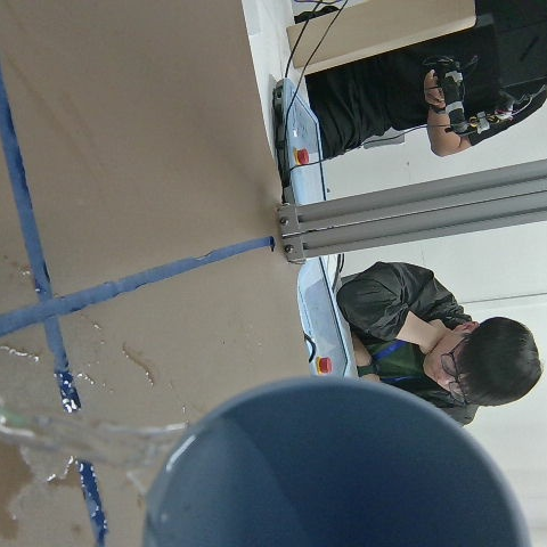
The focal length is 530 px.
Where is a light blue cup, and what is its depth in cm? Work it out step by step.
Position in the image: (321, 462)
Endpoints: (165, 462), (492, 462)
Size in the image = 492 - 165 = 327 px
True size ≈ 10.4 cm
Depth = focal length · true size / size in the image = 530 · 10.4 / 327 = 16.9 cm
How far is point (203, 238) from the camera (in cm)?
44.1
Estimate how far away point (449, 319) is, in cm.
135.0
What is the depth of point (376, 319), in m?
1.234
